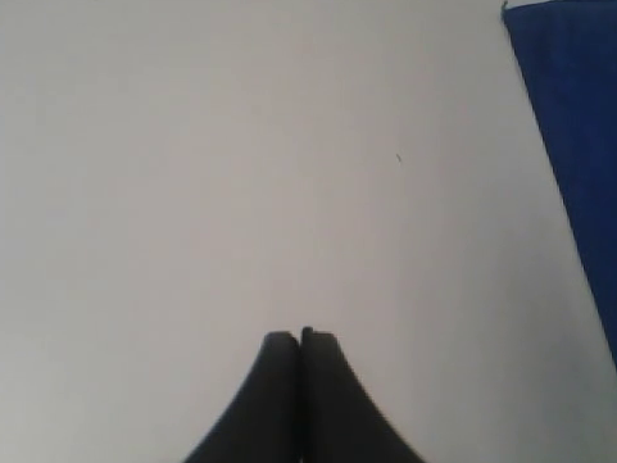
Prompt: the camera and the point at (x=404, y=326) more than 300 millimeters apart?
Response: yep

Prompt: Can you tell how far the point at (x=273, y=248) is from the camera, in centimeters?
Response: roughly 38.5 centimeters

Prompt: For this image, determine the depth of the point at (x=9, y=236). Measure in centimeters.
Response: roughly 37.0 centimeters

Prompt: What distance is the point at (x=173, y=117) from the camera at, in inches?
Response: roughly 16.3 inches

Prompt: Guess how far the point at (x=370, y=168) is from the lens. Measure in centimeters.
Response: roughly 41.5 centimeters

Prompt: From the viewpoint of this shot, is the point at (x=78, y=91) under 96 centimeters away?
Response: yep

